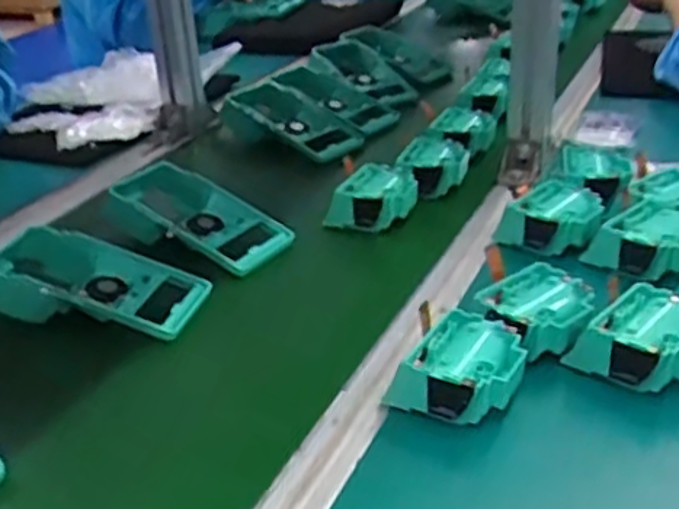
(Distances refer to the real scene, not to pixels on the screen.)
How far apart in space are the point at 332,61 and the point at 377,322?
54.2 cm

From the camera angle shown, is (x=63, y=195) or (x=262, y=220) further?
(x=63, y=195)

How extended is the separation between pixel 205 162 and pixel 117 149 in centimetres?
11.7

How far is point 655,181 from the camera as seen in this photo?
28.81 inches

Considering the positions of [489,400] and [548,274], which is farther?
[548,274]

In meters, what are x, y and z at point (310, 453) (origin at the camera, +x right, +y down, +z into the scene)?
(-0.018, 0.124, 0.516)

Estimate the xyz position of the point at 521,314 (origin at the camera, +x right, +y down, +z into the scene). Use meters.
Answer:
(0.127, 0.042, 0.574)

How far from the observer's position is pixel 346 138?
1001 mm

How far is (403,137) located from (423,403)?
0.535 m

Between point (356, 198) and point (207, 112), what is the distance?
1.280 feet

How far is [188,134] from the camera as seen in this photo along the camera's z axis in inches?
42.05

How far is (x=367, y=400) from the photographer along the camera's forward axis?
1.826 feet

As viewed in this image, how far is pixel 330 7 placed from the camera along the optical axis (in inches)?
69.02

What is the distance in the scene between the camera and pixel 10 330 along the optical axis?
26.87 inches

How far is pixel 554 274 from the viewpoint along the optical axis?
1.975 ft

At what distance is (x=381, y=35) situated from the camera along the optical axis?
1284 millimetres

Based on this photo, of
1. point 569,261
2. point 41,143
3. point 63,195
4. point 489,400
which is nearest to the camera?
point 489,400

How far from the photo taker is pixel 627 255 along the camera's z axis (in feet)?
2.151

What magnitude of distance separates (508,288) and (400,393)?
122 mm

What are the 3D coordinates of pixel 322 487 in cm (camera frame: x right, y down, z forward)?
(-1.0, 13.5, 47.7)

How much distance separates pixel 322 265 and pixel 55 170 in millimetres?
377

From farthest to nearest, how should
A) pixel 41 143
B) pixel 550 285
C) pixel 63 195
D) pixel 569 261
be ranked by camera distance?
pixel 41 143, pixel 63 195, pixel 569 261, pixel 550 285

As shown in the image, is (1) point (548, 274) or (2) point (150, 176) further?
(2) point (150, 176)
